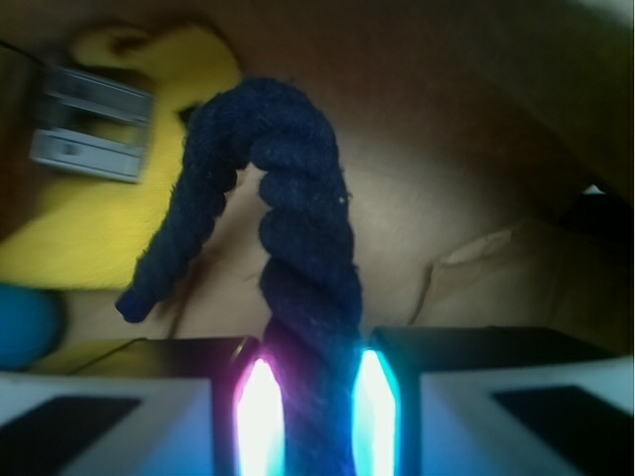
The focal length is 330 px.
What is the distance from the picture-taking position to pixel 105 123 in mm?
130

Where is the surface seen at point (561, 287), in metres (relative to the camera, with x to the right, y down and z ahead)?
(0.117, 0.020, 0.140)

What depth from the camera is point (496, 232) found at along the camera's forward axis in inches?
5.77

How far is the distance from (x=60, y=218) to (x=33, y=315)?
0.044m

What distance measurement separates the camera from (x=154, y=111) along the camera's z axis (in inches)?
5.27

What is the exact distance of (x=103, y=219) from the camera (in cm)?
12.7

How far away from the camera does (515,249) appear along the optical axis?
0.478 ft

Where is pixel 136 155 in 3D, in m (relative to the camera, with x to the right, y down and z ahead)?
(-0.069, -0.037, 0.134)

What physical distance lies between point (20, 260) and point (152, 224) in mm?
54

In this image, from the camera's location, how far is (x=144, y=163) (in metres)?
0.136

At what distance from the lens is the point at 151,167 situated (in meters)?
0.136

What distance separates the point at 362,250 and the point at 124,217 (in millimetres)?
103

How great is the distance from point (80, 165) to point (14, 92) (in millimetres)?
42

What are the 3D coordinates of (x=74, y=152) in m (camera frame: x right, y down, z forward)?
(-0.090, -0.036, 0.124)

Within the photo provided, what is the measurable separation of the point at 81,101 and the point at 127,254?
62 mm

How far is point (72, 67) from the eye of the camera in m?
0.118

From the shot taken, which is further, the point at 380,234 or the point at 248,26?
the point at 380,234

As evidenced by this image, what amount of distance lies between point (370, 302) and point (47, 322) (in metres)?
0.143

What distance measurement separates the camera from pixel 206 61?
12.0cm
